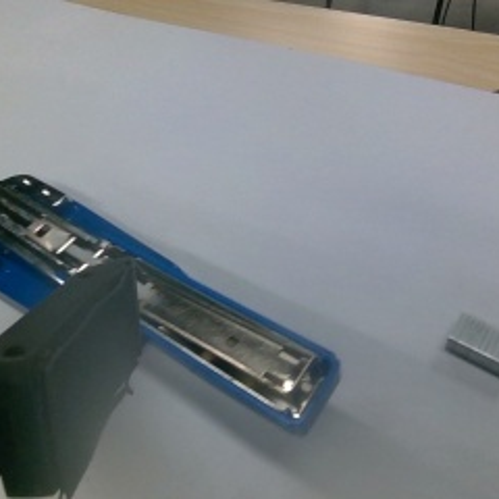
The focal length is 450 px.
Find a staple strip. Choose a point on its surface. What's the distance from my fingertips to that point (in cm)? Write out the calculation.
Where the fingertips would meet: pixel (322, 275), depth ≈ 11.2 cm
Staple strip: pixel (481, 344), depth ≈ 15.8 cm
Forward = object depth − fingertip depth = 15.8 − 11.2 = 4.6 cm
Right of the fingertips ≈ 6.0 cm
Down from the fingertips ≈ 2.7 cm
Distance = √(forward² + right² + down²) = √(4.6² + 6.0² + 2.7²) = 8.0 cm
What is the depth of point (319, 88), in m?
0.28
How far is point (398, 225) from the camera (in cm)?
20.5
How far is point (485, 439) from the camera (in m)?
0.14
